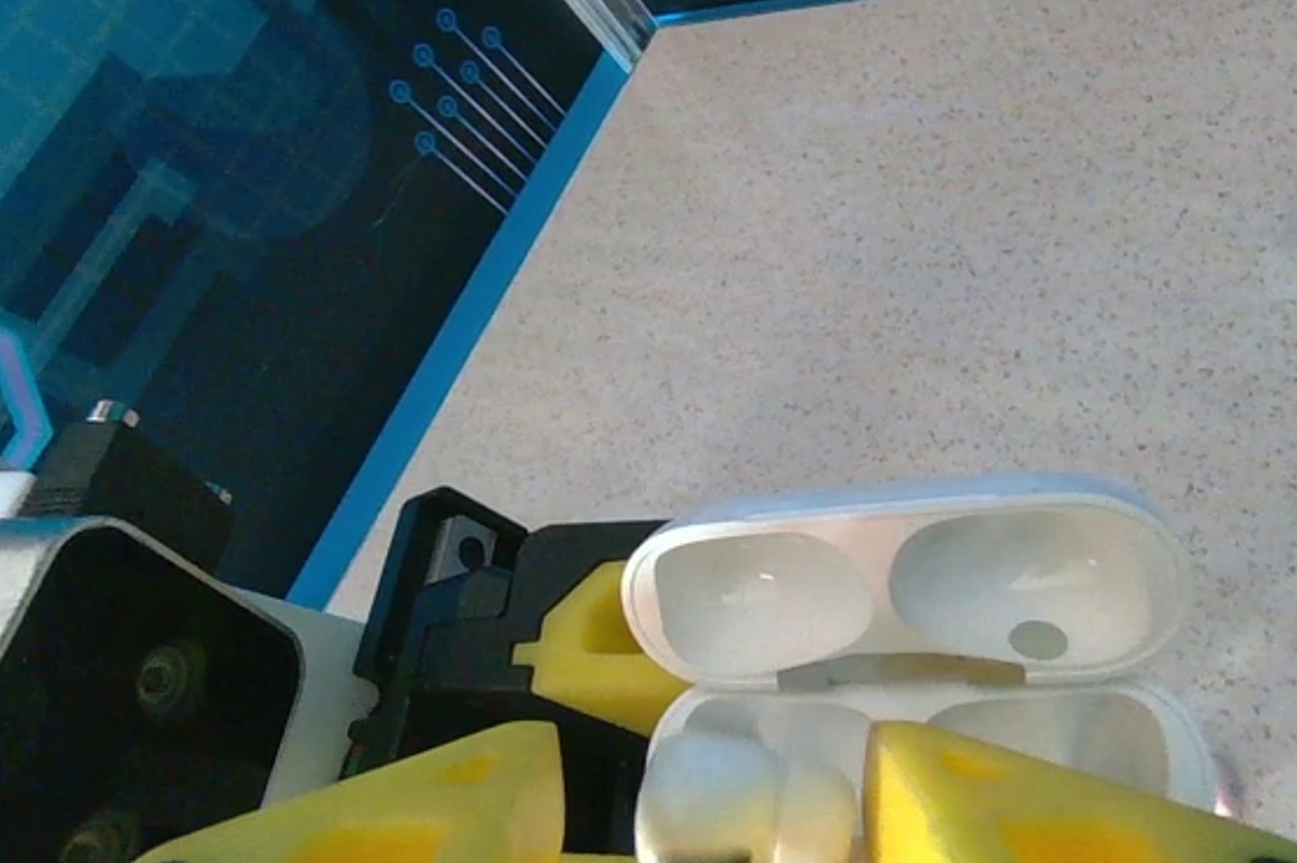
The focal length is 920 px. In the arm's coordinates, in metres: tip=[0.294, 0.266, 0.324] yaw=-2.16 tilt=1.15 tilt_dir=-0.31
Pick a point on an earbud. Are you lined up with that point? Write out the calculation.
Earbud: pixel (733, 815)
Where the gripper would land if it went straight down: (712, 768)
Offset right in the image: about 0.001 m
Offset up in the image: about -0.004 m
Image right, in the arm's axes = (cos(yaw), sin(yaw)) = (cos(-2.16), sin(-2.16)) = (-0.556, -0.831)
Image up, in the arm's axes = (-sin(yaw), cos(yaw)) = (0.831, -0.556)
Move = offset right * image right + offset up * image up = 0.001 * (-0.556, -0.831) + (-0.004) * (0.831, -0.556) = (-0.004, 0.001) m
Target = tip + move = (0.294, 0.266) + (-0.004, 0.001) = (0.290, 0.267) m
Length of the move = sqrt((-0.004)^2 + 0.001^2) = 0.004 m
Lined up (within 0.02 m)? 0.004 < 0.02, so yes
